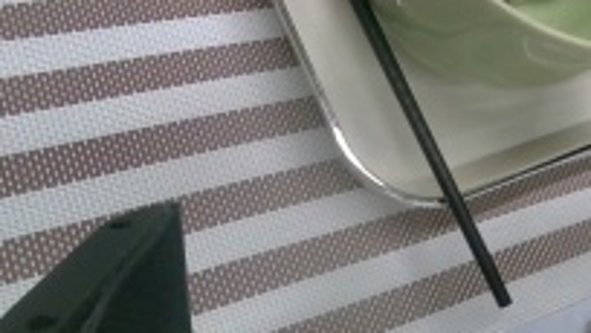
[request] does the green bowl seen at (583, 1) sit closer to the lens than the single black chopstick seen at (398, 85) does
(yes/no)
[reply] No
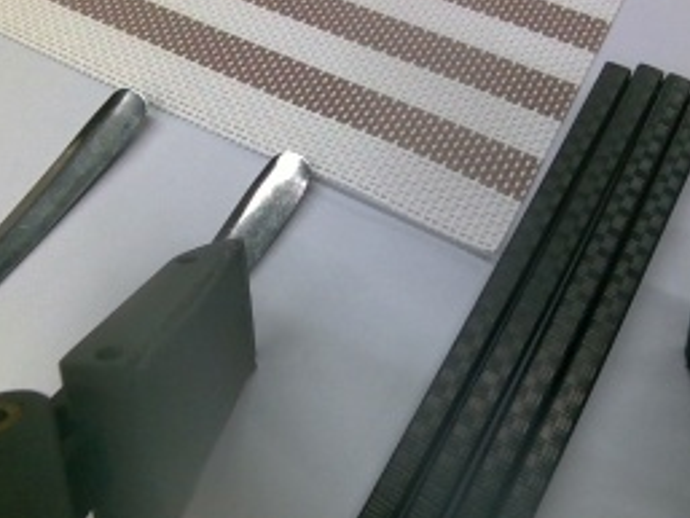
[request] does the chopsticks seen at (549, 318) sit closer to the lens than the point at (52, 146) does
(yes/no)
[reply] Yes
